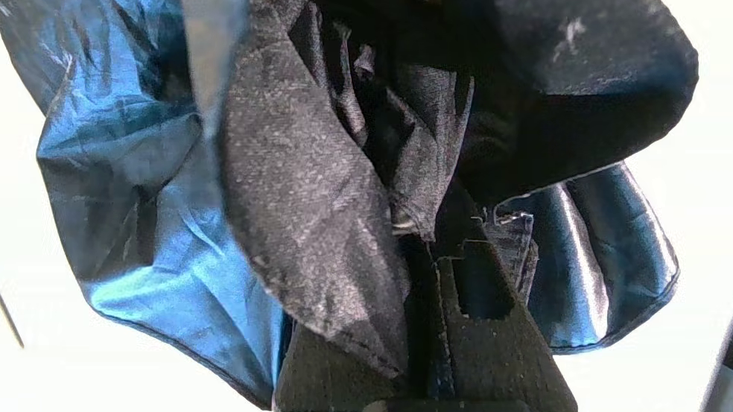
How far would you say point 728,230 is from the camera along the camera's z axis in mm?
346

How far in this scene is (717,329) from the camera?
1.341 ft

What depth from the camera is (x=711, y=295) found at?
379 mm

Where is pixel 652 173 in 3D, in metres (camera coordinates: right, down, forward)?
(0.161, -0.019, 0.271)

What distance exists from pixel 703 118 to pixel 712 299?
0.183 meters

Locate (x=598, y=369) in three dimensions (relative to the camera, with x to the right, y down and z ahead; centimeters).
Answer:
(15.4, 10.8, 32.3)

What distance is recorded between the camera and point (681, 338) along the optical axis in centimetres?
38.2

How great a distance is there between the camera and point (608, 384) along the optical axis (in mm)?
340

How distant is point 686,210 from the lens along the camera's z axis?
0.305m

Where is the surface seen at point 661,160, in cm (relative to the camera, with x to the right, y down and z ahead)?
(16.4, -2.5, 26.7)

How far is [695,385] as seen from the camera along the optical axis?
43.9 cm

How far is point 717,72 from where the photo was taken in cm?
26.3

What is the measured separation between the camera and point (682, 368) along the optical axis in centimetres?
40.7

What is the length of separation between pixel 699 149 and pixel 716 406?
0.357 meters

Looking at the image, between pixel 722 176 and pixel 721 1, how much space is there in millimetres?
123
